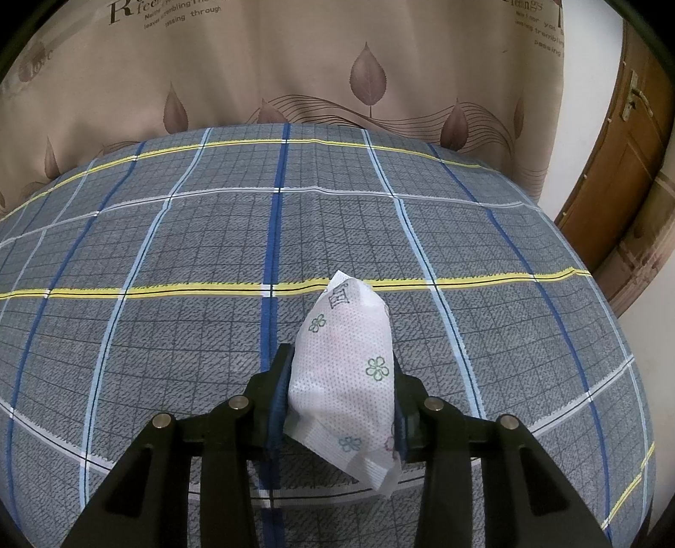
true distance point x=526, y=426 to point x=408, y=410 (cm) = 9.6
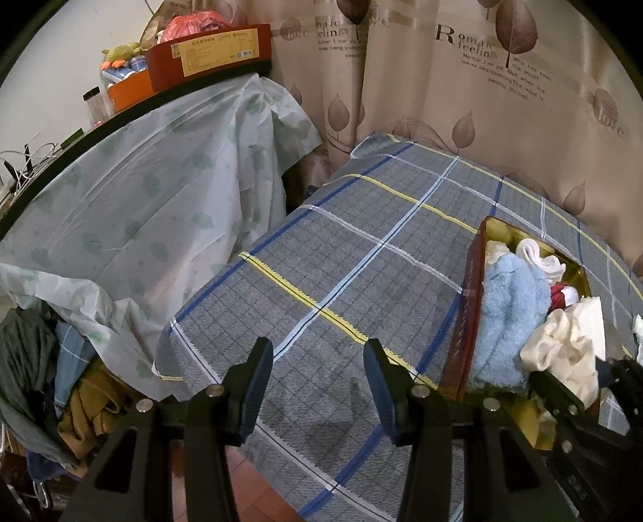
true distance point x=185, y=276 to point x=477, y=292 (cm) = 67.6
